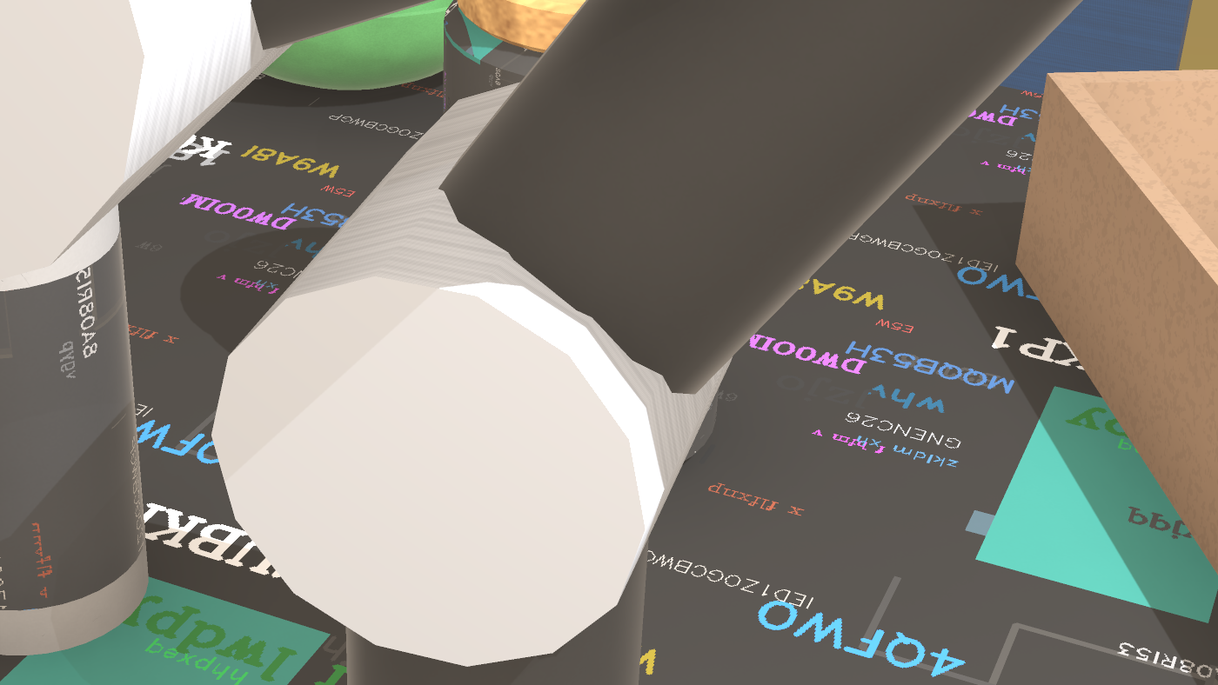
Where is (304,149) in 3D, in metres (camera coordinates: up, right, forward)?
(0.075, -0.118, 0.818)

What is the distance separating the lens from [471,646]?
15.06 inches

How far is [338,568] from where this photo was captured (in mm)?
382

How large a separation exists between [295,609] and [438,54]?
32.1 centimetres

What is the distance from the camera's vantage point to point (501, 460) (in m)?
0.36

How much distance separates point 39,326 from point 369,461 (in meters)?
0.17

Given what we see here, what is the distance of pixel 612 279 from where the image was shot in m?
0.35

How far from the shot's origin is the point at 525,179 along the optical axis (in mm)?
355

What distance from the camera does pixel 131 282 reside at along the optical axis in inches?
28.53

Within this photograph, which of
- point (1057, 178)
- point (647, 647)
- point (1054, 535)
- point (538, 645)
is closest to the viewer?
point (538, 645)

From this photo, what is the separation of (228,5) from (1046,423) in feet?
1.48

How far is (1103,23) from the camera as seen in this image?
233.7cm

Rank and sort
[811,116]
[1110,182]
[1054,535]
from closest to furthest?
[811,116]
[1054,535]
[1110,182]

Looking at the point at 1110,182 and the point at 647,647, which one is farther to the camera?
the point at 1110,182

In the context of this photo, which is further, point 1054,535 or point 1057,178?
point 1057,178

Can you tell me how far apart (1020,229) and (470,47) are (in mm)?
292

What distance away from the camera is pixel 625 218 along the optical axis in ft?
1.13

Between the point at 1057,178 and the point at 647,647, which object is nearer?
the point at 647,647

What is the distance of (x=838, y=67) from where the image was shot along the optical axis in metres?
0.32

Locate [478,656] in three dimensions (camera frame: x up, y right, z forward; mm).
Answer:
(-57, -24, 383)

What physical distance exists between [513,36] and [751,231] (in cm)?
23.2

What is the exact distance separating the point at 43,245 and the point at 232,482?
0.12m

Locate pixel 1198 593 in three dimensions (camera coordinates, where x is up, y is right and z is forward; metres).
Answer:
(-0.071, 0.168, 0.602)
